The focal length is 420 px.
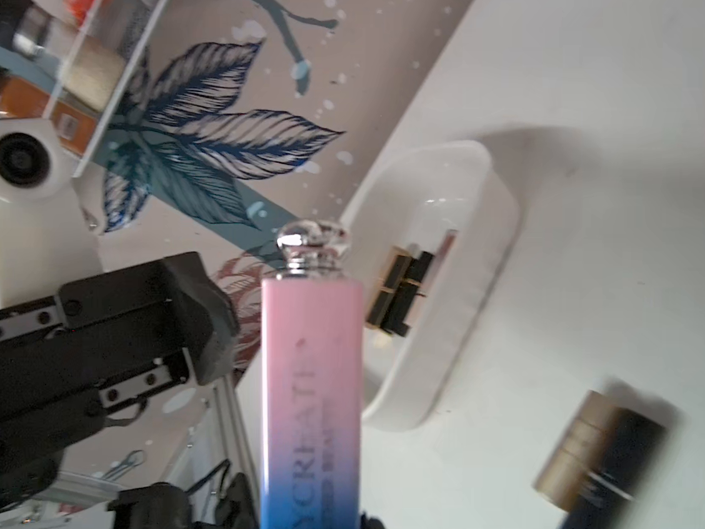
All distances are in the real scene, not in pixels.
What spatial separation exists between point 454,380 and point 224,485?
371 millimetres

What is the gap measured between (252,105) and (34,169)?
451 millimetres

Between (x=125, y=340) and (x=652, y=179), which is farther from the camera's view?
(x=652, y=179)

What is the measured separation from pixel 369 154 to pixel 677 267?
477 mm

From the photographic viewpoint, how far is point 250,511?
0.467 m

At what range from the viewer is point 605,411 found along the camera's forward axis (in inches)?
9.72

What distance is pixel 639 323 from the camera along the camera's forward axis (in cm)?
27.3

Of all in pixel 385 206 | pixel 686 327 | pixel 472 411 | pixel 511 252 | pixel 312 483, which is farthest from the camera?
pixel 385 206

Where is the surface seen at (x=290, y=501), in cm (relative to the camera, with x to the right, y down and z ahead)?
(-1.2, 4.2, 7.7)

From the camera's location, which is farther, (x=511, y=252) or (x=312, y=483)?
(x=511, y=252)

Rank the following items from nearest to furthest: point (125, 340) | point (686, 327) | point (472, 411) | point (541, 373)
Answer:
point (125, 340), point (686, 327), point (541, 373), point (472, 411)

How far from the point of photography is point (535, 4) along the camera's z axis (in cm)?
49.5

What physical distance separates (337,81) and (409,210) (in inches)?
10.43

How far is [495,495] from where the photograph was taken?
0.933 feet

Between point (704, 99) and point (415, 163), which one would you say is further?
point (415, 163)

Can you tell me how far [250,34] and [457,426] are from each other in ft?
1.699

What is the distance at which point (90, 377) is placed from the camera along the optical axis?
190mm

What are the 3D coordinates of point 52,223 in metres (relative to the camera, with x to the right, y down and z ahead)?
(-0.145, -0.018, 0.189)

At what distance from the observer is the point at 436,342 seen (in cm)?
33.2

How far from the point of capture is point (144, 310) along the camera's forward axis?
20.9cm

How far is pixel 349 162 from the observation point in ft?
2.232

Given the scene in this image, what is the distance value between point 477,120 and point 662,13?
6.24 inches

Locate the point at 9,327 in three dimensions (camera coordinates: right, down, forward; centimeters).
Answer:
(-15.8, 2.7, 17.5)
